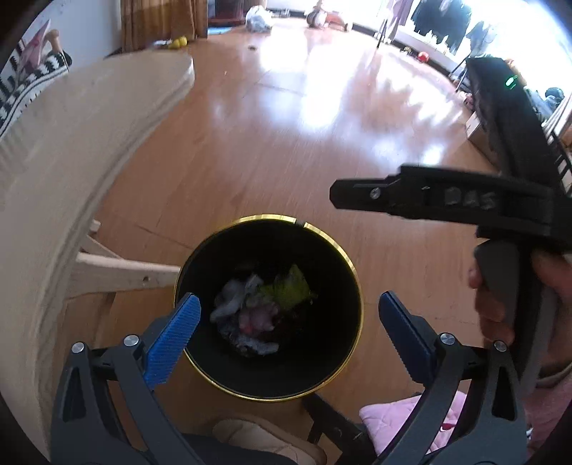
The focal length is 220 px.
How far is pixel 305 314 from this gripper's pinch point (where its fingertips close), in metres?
0.316

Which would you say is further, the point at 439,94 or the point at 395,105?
the point at 439,94

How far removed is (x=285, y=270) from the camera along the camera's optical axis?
40.1 cm

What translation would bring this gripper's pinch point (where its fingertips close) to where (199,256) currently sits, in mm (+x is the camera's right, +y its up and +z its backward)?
(-115, 2, -144)

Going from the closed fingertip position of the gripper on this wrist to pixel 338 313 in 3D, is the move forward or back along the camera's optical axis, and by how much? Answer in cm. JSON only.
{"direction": "forward", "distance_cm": 20.6}

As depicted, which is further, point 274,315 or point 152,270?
point 274,315

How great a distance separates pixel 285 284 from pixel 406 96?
1521 millimetres

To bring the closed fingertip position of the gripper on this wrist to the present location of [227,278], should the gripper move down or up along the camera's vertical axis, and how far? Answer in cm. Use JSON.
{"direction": "down", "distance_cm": 4.9}

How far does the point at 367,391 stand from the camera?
428 mm

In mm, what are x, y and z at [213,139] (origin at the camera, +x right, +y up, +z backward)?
(-255, 320, -686)

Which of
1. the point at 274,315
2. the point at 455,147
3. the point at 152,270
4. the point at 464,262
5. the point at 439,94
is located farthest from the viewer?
the point at 439,94

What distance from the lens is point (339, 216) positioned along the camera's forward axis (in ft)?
2.065

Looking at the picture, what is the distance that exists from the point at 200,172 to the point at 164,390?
0.619 metres

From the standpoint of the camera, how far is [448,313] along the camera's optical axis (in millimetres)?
558

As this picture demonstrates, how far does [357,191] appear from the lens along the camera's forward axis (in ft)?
0.404

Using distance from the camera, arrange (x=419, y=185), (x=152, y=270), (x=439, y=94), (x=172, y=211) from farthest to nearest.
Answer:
(x=439, y=94) → (x=172, y=211) → (x=152, y=270) → (x=419, y=185)

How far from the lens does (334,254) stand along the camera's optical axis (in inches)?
11.82

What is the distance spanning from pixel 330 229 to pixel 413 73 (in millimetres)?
2135

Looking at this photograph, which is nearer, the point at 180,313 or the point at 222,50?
the point at 180,313

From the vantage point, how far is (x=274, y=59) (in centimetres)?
103.8

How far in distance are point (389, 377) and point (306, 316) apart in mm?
326

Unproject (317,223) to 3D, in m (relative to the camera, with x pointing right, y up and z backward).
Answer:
(0.086, 0.025, -0.607)

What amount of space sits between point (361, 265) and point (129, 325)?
2.094 ft

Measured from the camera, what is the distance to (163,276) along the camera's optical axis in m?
0.321

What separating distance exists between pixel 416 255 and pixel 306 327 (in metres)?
0.455

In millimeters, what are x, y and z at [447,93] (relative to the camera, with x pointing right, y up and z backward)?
(1723, 1483, -1519)

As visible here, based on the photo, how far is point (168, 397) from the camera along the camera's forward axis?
0.362 metres
